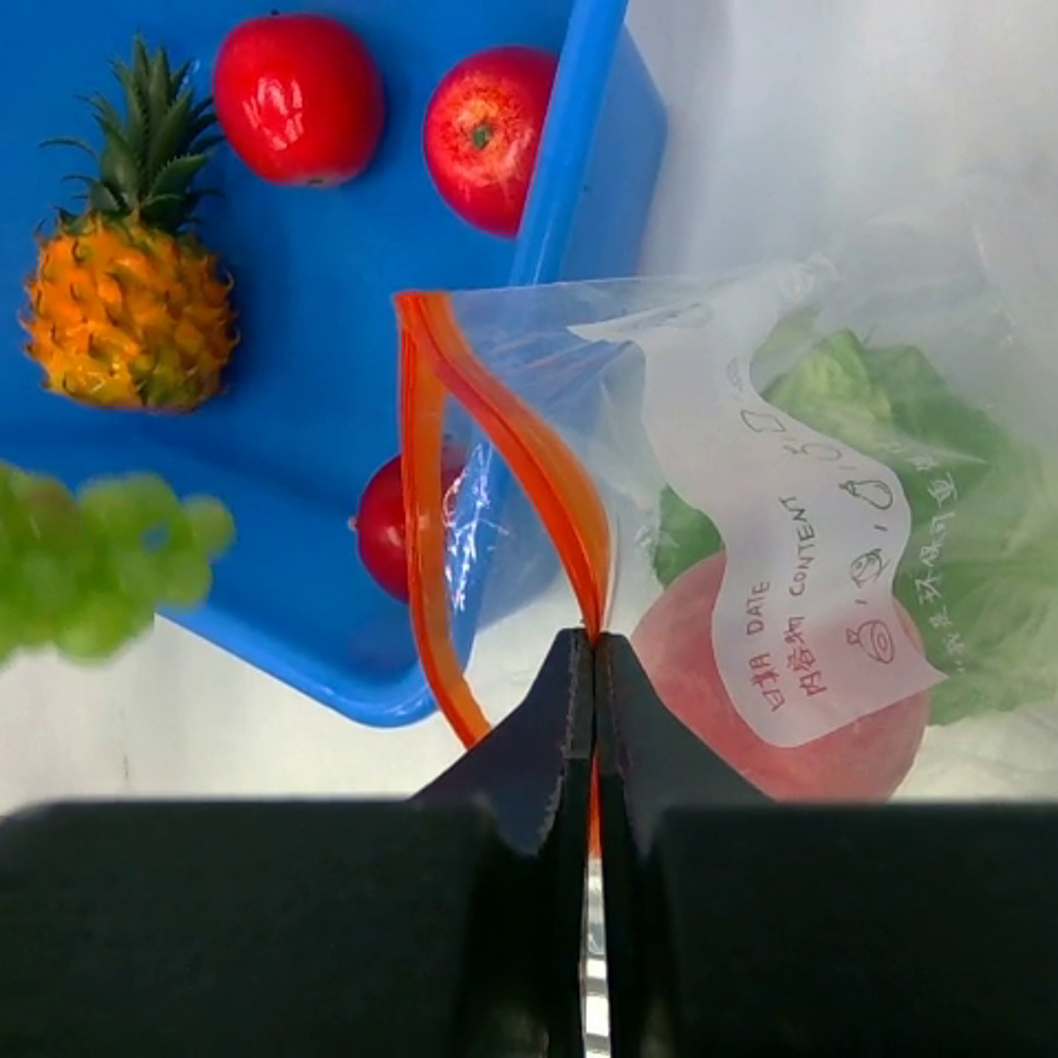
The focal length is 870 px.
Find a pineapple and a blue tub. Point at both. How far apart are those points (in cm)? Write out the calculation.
Pineapple: pixel (126, 325), depth ≈ 43.1 cm
Blue tub: pixel (289, 446), depth ≈ 49.7 cm
Offset across the image ≈ 8.0 cm
Depth offset = 49.7 - 43.1 = 6.6 cm
Total distance = √(offset across the image² + depth offset²) = √(8.0² + 6.6²) = 10.4 cm
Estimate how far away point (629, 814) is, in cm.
7.4
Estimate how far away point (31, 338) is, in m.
0.441
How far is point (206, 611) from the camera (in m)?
0.364
